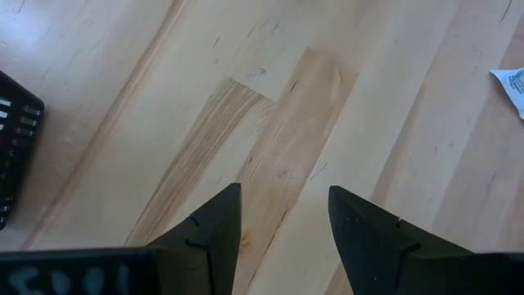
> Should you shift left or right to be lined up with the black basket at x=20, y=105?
left
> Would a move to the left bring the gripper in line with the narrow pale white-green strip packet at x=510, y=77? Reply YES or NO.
NO
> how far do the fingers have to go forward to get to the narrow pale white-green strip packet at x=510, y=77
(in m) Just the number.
0.101
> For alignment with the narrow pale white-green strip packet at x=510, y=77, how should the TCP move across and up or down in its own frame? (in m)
0.168 to the right / 0.040 up
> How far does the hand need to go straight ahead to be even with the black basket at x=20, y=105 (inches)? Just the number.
2.2
